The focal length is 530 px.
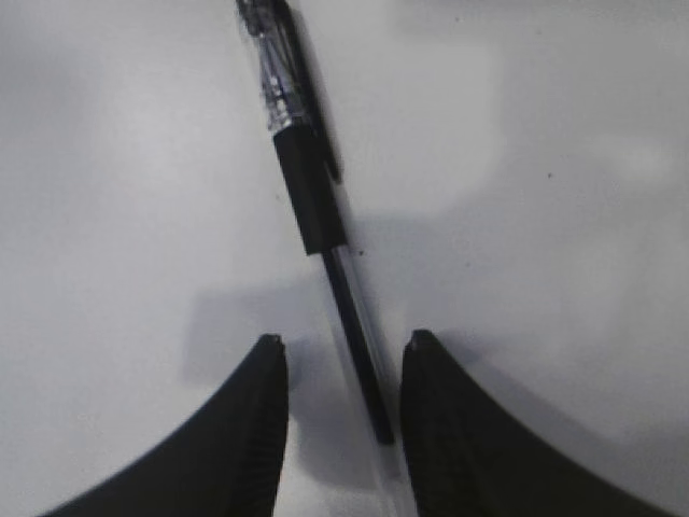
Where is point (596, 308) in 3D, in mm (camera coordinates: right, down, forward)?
(56, 16, 119)

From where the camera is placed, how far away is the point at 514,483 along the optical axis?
6.5cm

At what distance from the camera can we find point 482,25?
5.02 inches

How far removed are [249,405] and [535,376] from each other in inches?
2.66

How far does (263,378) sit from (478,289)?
55 mm

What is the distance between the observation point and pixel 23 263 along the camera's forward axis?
0.14 m

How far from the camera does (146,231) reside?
134 millimetres

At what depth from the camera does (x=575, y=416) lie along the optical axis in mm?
118

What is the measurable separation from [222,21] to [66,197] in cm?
6.1

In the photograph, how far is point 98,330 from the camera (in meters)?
0.13

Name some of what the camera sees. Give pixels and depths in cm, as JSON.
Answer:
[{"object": "worktop", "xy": [560, 214], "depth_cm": 12.2}, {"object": "pen", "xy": [307, 182], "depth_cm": 12.2}]

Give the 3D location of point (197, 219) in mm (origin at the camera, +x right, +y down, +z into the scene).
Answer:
(-37, -5, 133)

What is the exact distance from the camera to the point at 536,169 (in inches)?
4.85

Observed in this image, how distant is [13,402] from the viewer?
136 mm

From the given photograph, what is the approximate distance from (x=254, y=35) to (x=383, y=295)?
0.07m
